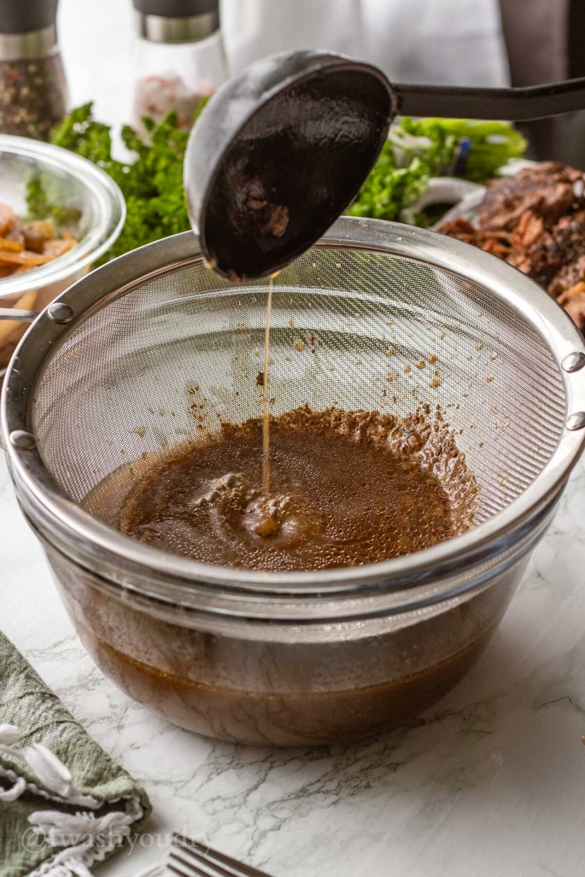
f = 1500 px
> Let me know the depth of the fine mesh screen located at [314, 361]. Answer in cm. No need to be exact.
Around 63 cm
> The pouring stream of liquid located at [266, 396] or the fine mesh screen located at [314, 361]: which one's larger?
The fine mesh screen
> What's the distance to the pouring stream of liquid located at [266, 396] from the camera position (cm)? No need to be exact.
Around 58 cm
> Calculate the distance from the pouring stream of liquid located at [266, 396] to the fine mesh screen located at [314, 361]. Answer in cm. No need to be exact.
Around 6 cm
